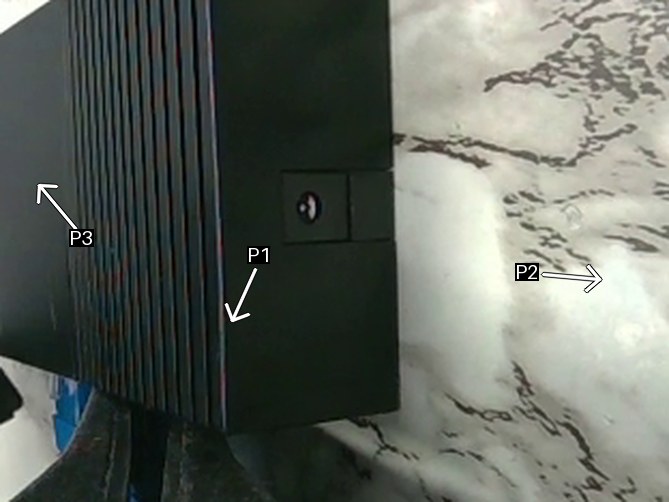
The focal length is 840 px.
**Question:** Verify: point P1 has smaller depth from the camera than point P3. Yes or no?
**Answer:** yes

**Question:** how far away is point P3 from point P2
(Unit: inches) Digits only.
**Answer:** 3.8

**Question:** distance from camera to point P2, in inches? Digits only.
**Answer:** 3.7

